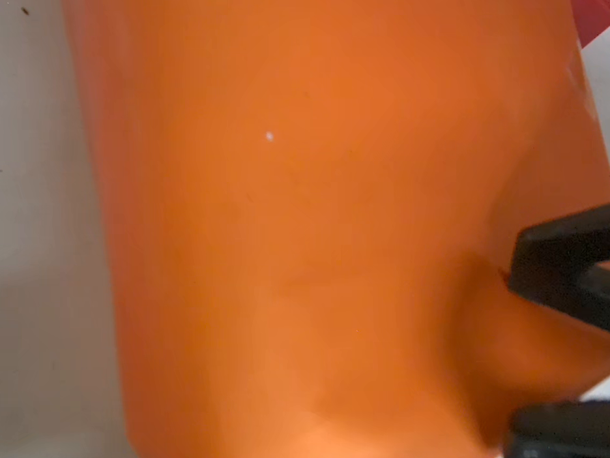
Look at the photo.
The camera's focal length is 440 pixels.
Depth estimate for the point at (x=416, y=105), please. 86 mm.
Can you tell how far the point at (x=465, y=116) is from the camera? Roughly 92 mm.
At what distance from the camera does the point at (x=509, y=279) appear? Looks like 89 mm.
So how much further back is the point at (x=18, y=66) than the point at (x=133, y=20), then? by 55 mm
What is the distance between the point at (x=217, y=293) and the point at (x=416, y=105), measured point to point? The distance is about 51 mm.
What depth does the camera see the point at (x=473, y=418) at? Looks like 77 mm.
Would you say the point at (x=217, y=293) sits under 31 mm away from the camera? No.
